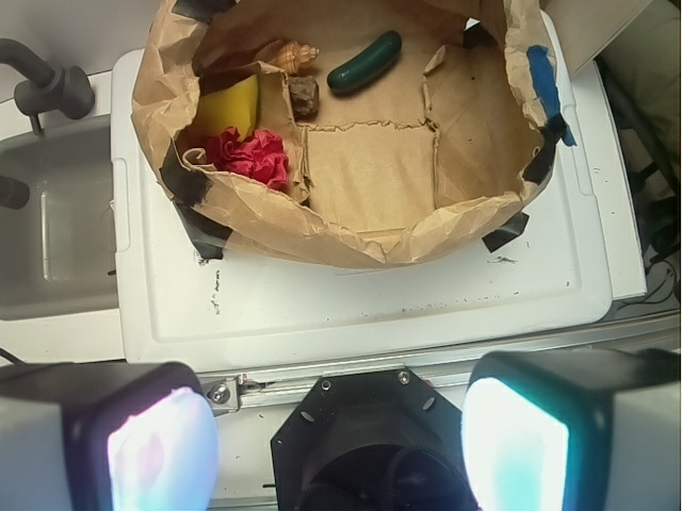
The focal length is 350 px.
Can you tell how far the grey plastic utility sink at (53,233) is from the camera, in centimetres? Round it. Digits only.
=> 36
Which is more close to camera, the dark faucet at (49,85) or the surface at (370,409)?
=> surface at (370,409)
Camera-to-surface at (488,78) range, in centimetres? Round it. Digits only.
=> 29
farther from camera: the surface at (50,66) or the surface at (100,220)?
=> surface at (100,220)
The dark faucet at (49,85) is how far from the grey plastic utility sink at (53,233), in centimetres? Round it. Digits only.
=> 15
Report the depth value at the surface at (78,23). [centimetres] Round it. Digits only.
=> 27
